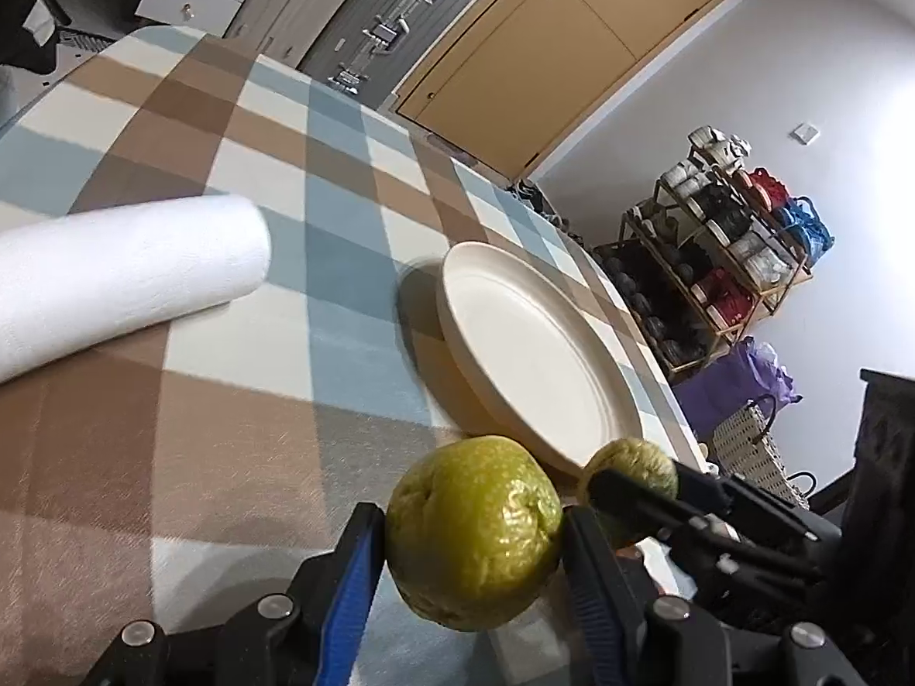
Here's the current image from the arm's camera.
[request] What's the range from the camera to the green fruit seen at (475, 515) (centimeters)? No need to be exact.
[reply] 10 centimetres
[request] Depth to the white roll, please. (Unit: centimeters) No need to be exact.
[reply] 13 centimetres
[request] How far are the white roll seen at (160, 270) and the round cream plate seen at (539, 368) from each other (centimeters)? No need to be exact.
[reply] 26 centimetres
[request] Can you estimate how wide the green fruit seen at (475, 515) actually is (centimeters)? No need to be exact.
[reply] 5 centimetres
